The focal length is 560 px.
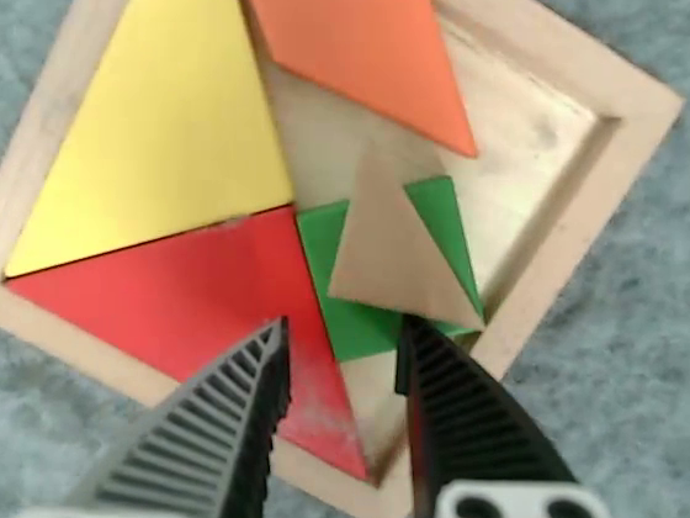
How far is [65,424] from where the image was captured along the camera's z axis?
0.479 ft

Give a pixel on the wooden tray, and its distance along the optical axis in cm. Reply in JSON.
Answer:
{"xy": [521, 299], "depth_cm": 12.6}

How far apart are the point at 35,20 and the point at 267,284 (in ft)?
0.253

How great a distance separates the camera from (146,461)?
85mm

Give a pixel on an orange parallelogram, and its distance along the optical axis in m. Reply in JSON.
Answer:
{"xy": [355, 43], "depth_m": 0.118}

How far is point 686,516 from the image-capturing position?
0.460 ft

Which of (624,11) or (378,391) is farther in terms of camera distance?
(378,391)

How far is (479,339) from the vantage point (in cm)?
13.1

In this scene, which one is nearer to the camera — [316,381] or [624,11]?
[624,11]

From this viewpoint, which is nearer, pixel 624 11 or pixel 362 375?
pixel 624 11

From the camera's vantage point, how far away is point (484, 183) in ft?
0.411

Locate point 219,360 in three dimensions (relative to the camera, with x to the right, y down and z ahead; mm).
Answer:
(-24, 19, 107)

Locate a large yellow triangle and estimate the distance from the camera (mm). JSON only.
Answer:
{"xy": [164, 136], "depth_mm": 124}

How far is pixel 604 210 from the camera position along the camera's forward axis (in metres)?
0.122

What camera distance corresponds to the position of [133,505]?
0.078 m

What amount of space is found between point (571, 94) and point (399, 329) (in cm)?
6.3

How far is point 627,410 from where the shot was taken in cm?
13.4

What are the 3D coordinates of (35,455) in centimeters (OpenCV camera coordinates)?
(-8.2, 5.2, 14.8)

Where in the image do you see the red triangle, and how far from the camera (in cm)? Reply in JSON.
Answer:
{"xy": [207, 296], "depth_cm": 13.1}

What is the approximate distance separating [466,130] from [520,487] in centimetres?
7.4

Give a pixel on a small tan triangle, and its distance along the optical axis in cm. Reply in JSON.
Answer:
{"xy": [392, 241], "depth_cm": 12.6}
